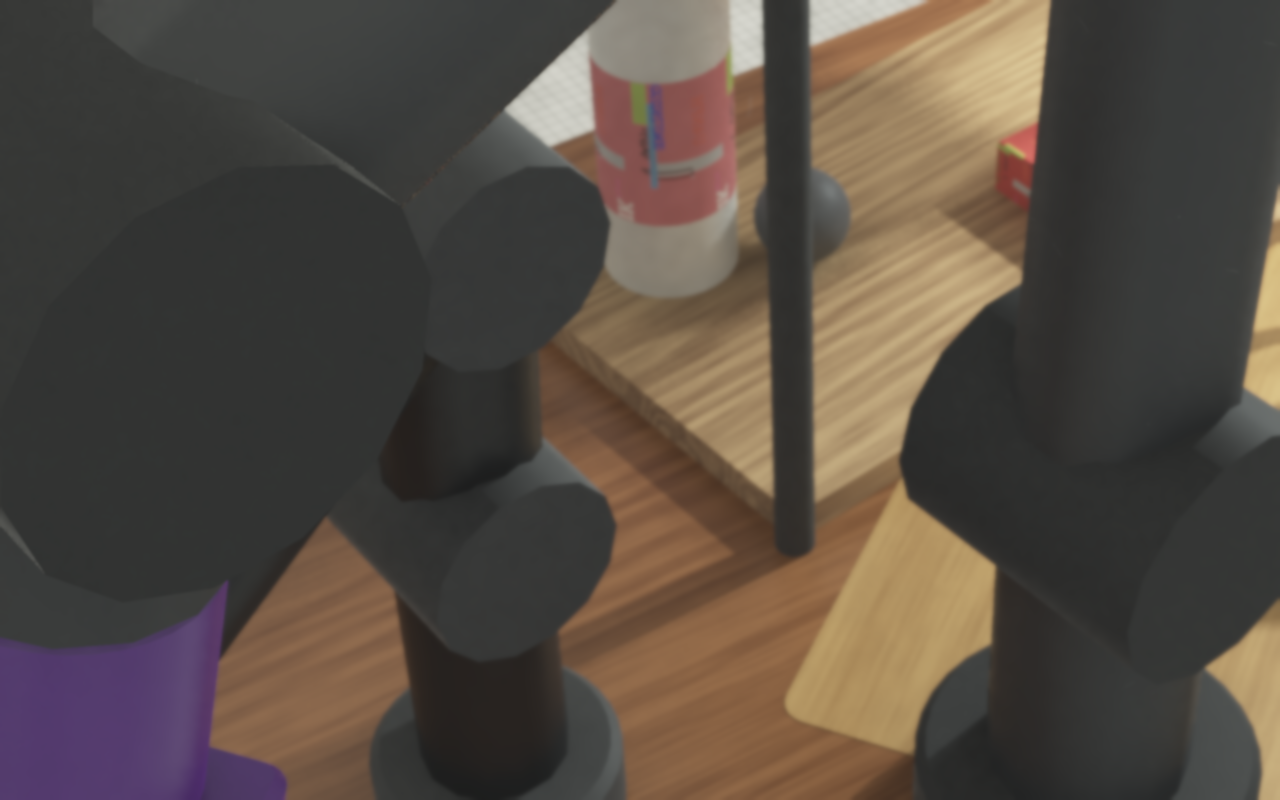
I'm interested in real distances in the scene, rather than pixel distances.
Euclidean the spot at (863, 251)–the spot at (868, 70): 13.6 cm
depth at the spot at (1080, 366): 80.8 cm
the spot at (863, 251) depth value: 120.6 cm
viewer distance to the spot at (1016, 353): 83.9 cm
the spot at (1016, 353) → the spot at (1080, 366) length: 3.5 cm
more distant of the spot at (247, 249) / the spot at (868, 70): the spot at (868, 70)
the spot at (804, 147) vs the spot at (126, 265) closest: the spot at (126, 265)
